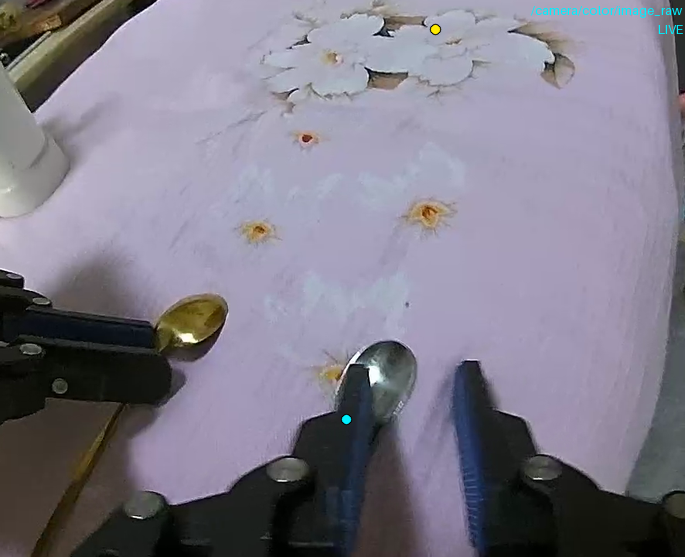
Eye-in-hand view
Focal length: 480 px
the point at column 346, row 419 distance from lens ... 9.8 centimeters.
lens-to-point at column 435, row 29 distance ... 25.4 centimeters.
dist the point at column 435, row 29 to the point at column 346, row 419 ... 24.3 centimeters.
